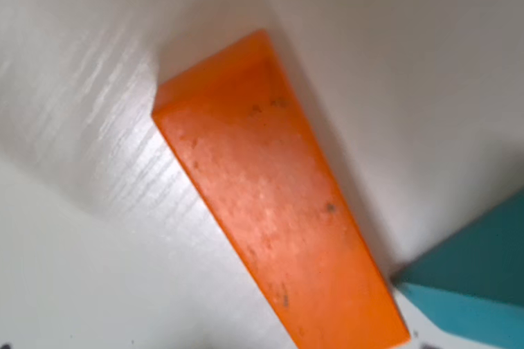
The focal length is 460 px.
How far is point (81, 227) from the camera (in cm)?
12.6
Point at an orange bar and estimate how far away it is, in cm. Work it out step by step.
Position in the image: (230, 116)
Opposite edges: (227, 236), (336, 184)
Size in pixels = sqrt((336 - 227)**2 + (236 - 184)**2) = 121 px
Actual size ~ 2.8 cm
Distance from the camera = focal length * actual size / size in pixels = 460 * 2.8 / 121 = 10.6 cm
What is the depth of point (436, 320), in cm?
13.6
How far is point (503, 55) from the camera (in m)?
0.106
